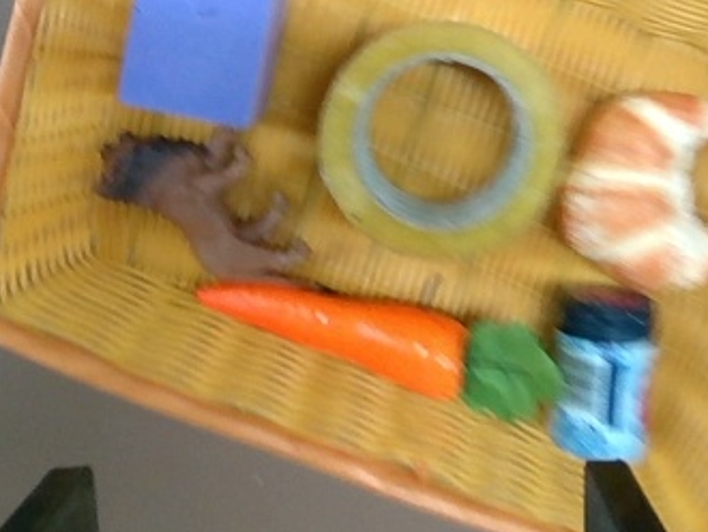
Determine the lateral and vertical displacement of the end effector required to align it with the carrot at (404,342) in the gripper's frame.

right by 16 millimeters, down by 53 millimeters

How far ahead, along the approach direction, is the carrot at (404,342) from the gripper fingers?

245 millimeters

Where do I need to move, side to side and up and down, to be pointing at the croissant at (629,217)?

right by 120 millimeters, up by 13 millimeters

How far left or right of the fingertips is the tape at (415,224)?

right by 21 millimeters

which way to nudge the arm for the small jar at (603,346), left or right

right

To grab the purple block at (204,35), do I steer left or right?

left

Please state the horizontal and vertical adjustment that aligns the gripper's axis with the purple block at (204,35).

left by 71 millimeters, up by 96 millimeters

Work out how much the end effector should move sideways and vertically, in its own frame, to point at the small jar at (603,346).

right by 111 millimeters, down by 50 millimeters

